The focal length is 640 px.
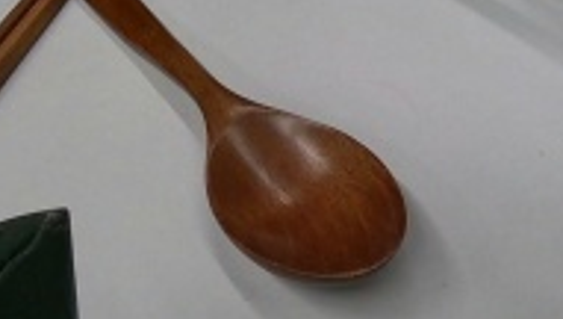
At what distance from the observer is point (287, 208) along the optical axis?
0.15m

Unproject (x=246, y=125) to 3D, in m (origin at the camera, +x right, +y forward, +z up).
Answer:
(-0.009, 0.173, 0.009)

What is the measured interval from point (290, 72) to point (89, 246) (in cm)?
8.1

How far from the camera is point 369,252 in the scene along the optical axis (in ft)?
0.47

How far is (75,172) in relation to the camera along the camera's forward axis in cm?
19.3

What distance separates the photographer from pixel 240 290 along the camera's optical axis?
156mm

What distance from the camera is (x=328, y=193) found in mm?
150

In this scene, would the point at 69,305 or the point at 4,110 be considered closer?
the point at 69,305

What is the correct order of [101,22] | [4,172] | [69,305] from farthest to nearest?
[101,22]
[4,172]
[69,305]

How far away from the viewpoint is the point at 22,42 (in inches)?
9.20

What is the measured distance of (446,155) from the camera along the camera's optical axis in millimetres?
173

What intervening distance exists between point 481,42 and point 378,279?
0.293 ft

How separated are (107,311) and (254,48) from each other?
0.326ft

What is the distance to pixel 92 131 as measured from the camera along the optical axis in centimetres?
20.3

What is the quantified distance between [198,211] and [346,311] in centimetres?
5.1

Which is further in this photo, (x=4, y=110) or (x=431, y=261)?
(x=4, y=110)

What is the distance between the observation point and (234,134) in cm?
17.1

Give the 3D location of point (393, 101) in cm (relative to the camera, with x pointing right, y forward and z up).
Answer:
(3.3, 18.9, 1.7)

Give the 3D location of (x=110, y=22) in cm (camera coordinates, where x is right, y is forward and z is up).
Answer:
(-6.1, 23.4, 4.9)

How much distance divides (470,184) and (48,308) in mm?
117

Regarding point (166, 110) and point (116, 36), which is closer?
point (166, 110)

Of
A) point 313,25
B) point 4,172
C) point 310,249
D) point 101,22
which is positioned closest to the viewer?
point 310,249

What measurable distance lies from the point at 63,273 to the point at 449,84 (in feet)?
0.45
